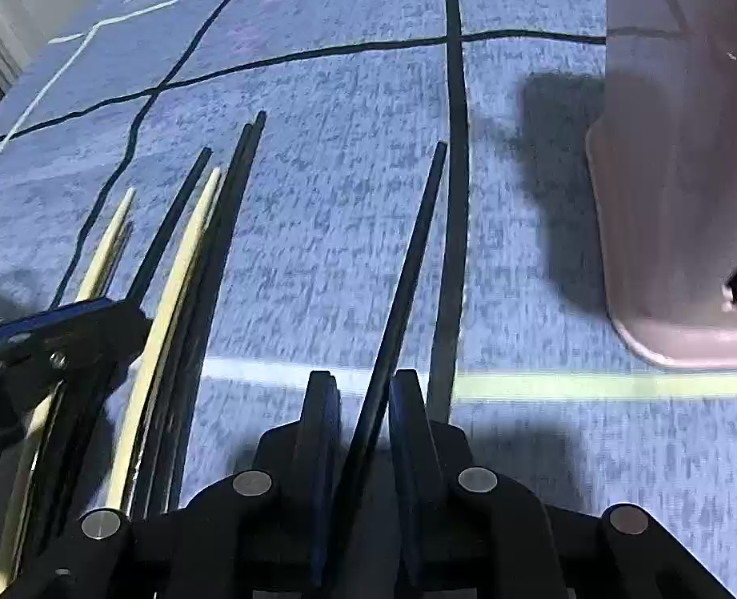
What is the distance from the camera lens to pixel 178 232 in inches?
7.05

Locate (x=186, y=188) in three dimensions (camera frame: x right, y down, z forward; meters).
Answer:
(-0.076, -0.046, 0.192)

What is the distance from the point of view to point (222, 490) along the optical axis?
76 millimetres

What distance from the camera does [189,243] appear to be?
174 millimetres

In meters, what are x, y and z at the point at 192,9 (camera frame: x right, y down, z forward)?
(-0.132, -0.216, 0.306)

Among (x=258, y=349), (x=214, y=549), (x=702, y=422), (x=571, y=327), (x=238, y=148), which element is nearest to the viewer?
(x=214, y=549)

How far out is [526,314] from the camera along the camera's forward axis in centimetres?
12.9

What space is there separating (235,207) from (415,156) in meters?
0.069

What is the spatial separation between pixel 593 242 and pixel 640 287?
1.08 inches

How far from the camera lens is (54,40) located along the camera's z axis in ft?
1.252

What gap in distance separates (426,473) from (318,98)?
16.8cm

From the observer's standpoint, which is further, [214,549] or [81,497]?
[81,497]

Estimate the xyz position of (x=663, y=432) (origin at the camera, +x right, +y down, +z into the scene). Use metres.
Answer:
(0.073, 0.034, 0.103)

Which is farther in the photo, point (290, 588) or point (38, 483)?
point (38, 483)

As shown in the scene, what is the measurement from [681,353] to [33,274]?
25.3 centimetres

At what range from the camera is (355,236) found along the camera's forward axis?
0.156 metres

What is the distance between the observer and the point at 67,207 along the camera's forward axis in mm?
210

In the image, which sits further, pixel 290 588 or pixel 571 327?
pixel 571 327

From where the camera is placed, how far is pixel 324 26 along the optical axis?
233 mm

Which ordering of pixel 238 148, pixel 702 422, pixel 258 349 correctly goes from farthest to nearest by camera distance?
pixel 238 148 > pixel 258 349 > pixel 702 422

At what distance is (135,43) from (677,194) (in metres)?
0.361

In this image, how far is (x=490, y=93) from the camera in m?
0.175

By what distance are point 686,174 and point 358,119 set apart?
0.449 ft
